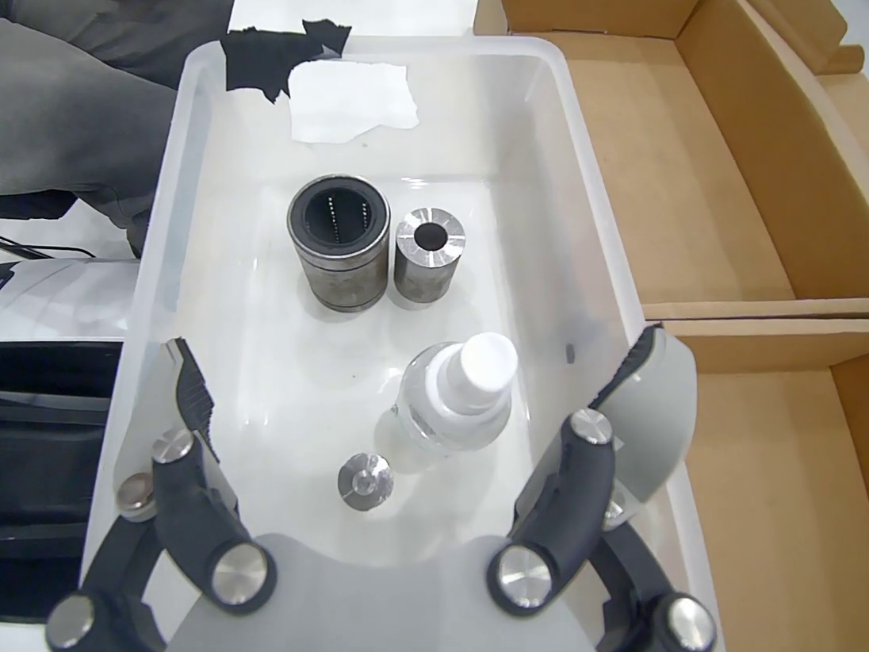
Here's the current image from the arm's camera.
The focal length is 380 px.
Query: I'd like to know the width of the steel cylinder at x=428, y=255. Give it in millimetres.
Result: 35 mm
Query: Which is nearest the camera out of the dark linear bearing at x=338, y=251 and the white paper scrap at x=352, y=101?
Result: the dark linear bearing
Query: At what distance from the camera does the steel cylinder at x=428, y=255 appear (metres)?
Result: 0.204 m
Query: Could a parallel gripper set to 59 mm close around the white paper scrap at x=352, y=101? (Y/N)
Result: Y
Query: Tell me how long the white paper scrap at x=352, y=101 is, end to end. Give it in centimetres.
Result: 7.3 cm
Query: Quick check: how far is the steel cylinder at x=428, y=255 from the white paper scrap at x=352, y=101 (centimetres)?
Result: 10.6 cm
